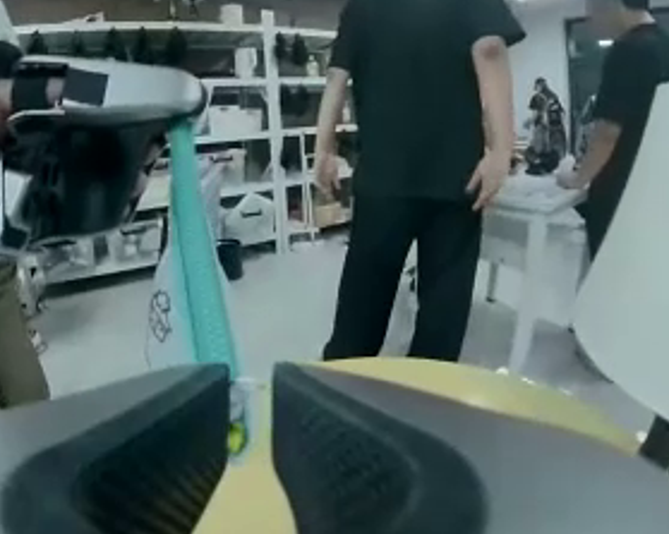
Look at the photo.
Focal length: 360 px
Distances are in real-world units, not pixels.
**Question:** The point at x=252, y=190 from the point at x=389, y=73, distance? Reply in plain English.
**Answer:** My estimate is 6.5 feet.

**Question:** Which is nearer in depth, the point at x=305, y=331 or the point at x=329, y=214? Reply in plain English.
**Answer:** I'd say the point at x=305, y=331.

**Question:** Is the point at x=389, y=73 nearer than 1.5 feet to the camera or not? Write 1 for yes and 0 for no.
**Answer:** 0

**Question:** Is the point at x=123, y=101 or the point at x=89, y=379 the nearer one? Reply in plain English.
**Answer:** The point at x=123, y=101, it seems.

